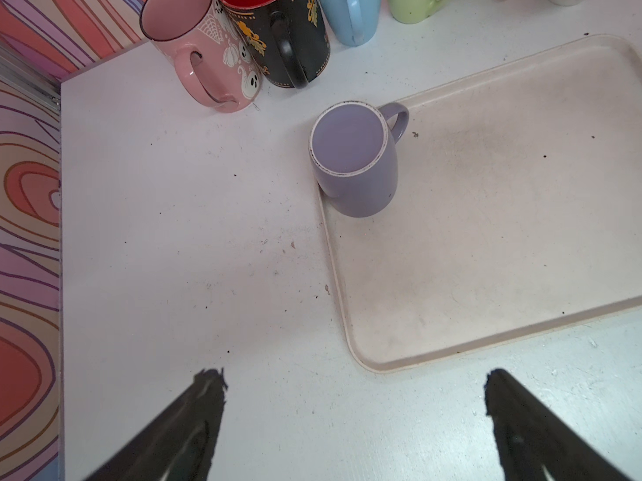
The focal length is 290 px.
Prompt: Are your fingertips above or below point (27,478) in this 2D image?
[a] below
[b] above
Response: b

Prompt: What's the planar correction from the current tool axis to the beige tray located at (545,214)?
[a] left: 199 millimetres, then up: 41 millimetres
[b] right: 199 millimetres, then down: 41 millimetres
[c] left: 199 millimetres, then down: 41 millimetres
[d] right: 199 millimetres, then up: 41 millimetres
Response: b

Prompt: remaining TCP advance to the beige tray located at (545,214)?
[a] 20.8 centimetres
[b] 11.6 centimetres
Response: a

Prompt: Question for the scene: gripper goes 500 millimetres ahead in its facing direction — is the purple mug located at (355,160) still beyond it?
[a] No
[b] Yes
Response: a

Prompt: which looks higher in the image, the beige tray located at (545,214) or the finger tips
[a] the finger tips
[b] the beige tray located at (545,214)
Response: b

